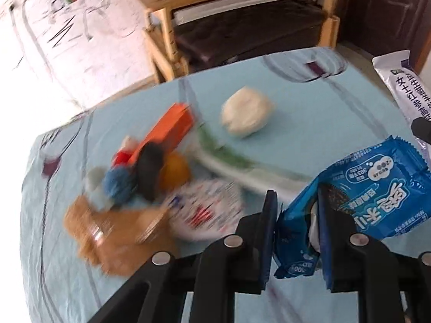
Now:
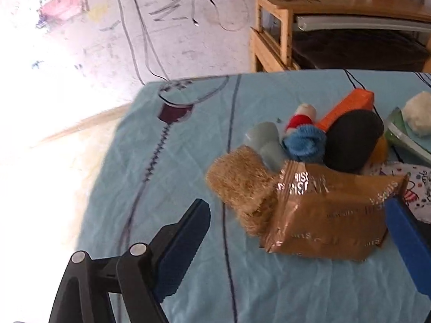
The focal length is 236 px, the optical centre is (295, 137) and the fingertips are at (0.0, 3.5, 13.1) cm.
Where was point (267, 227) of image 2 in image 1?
[98, 259]
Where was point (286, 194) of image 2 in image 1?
[94, 237]
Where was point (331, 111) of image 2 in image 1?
[144, 140]
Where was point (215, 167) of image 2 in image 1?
[66, 218]
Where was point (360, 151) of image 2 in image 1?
[149, 185]
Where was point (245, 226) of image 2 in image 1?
[88, 260]
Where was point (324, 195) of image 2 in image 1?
[106, 240]
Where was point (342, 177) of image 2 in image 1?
[127, 216]
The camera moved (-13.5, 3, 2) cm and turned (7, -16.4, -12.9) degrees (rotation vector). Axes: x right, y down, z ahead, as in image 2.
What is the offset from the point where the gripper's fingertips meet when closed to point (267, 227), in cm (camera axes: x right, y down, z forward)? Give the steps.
Same point in image 1: (98, 259)
Lens distortion: too large to triangulate
Depth by eye ≈ 14.9 cm
Right of the camera ≈ -1.9 cm
Down from the camera ≈ 6.0 cm
Offset = (right, down, depth) - fingertips = (-1.9, 6.0, 14.9) - (0.0, 3.5, 13.1) = (-1.9, 2.5, 1.8) cm
If I closed now, would that point be between the fingertips? no
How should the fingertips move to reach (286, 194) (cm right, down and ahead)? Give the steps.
Same point in image 1: (94, 237)
Lens distortion: too large to triangulate
Depth by eye ≈ 14.1 cm
Right of the camera = (x - centre x) * depth / focal length = (286 - 295) * 14.1 / 236 = -0.5 cm
Down from the camera = (y - centre y) * depth / focal length = (194 - 137) * 14.1 / 236 = 3.4 cm
Offset = (right, down, depth) - fingertips = (-0.5, 3.4, 14.1) - (0.0, 3.5, 13.1) = (-0.5, -0.1, 1.0) cm
If I closed now, would that point be between the fingertips? maybe
